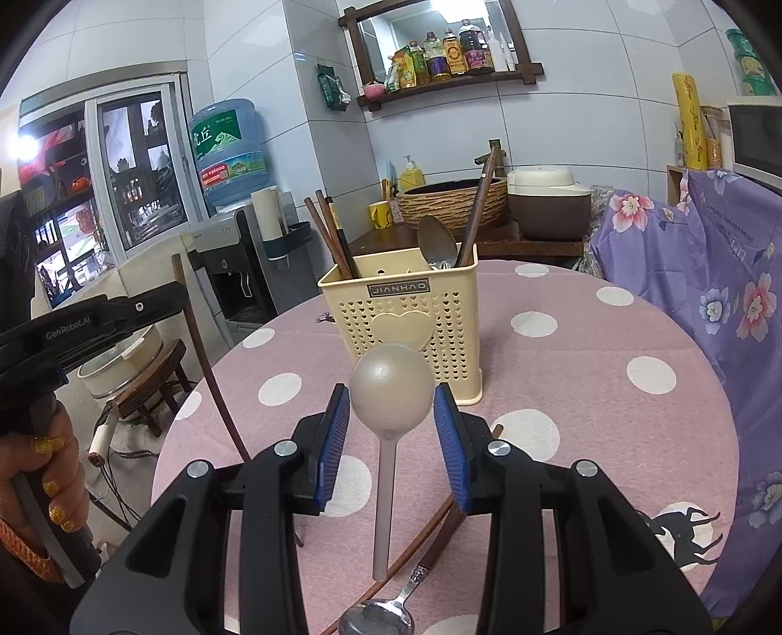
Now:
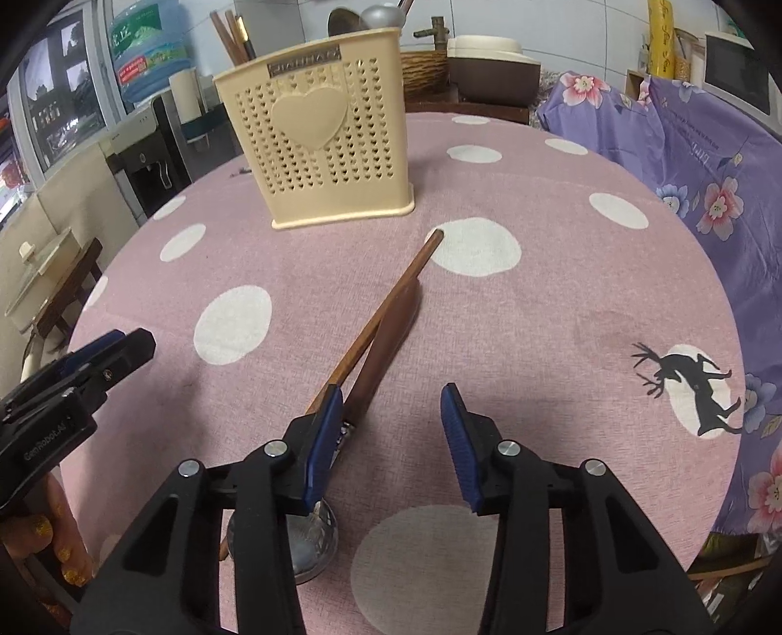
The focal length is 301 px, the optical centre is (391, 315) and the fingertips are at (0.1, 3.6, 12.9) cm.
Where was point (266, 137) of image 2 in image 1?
[365, 341]
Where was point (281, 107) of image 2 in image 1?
[380, 322]
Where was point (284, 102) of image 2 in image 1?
[382, 318]
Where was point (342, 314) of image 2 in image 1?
[424, 493]
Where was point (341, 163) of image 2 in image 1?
[427, 367]
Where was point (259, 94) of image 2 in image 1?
[360, 307]
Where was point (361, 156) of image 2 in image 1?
[443, 363]
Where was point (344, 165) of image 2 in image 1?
[429, 368]
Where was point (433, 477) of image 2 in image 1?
[472, 599]
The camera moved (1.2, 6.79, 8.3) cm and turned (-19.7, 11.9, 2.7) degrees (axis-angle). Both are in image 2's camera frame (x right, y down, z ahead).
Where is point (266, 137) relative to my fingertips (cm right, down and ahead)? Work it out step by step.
Match in image 1: (365, 341)
Lens distortion: too large to triangulate
Depth by eye ≈ 19.0 cm
Right of the camera ≈ -9.8 cm
Down from the camera ≈ -13.8 cm
From the fingertips = (right, down, depth) - fingertips = (-9.8, -13.8, 19.0) - (0.1, 3.6, 12.9) = (-9.9, -17.4, 6.1) cm
Between the fingers? no
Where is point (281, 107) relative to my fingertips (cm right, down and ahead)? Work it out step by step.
Match in image 1: (380, 322)
Lens distortion: too large to triangulate
Depth by eye ≈ 17.0 cm
Right of the camera ≈ -8.0 cm
Down from the camera ≈ -15.2 cm
From the fingertips = (right, down, depth) - fingertips = (-8.0, -15.2, 17.0) - (0.1, 3.6, 12.9) = (-8.1, -18.8, 4.1) cm
Between the fingers? no
